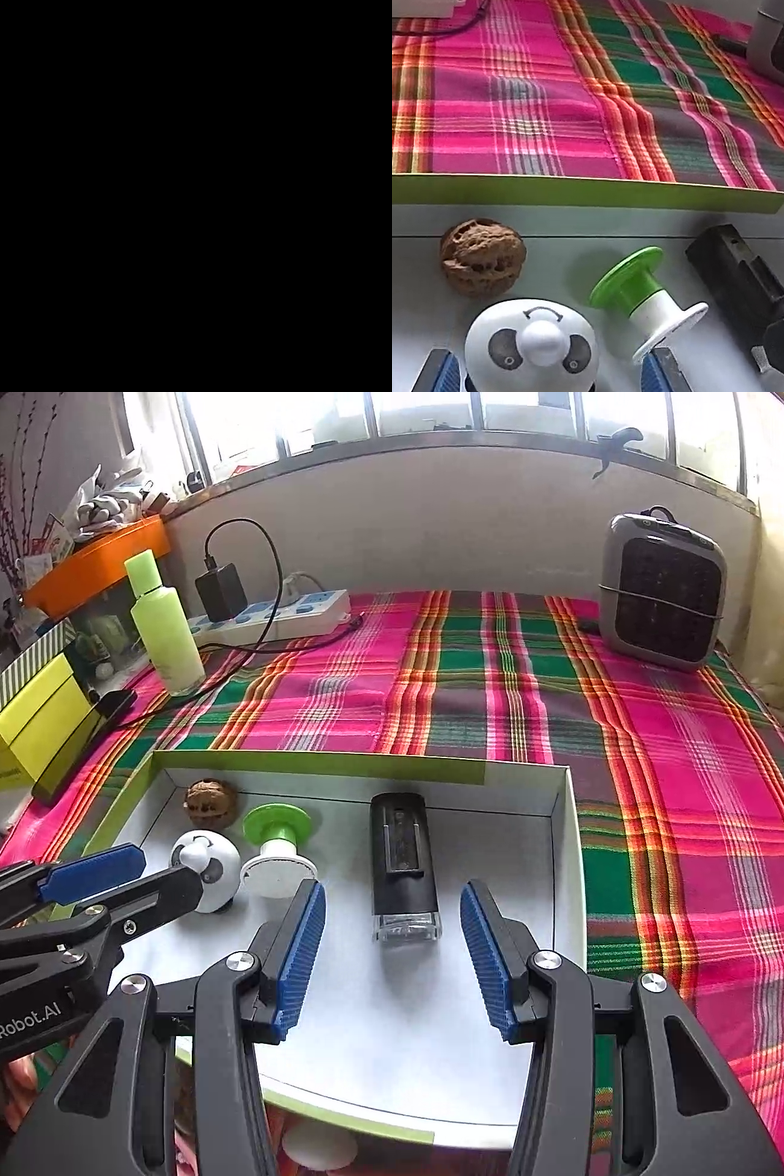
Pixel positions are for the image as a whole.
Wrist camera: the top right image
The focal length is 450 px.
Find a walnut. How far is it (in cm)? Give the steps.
Position in the image: (482, 257)
Opposite edges: (440, 239), (519, 277)
Size in pixels = sqrt((519 - 440)**2 + (277 - 239)**2) = 88 px
Actual size ~ 3.1 cm
Distance = focal length * actual size / size in pixels = 450 * 3.1 / 88 = 15.9 cm
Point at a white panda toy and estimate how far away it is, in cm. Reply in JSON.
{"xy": [532, 369], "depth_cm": 13.7}
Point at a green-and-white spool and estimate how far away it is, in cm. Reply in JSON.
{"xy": [640, 300], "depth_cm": 15.4}
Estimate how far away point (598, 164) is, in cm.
23.0
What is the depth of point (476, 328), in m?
0.142
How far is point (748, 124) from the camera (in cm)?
29.7
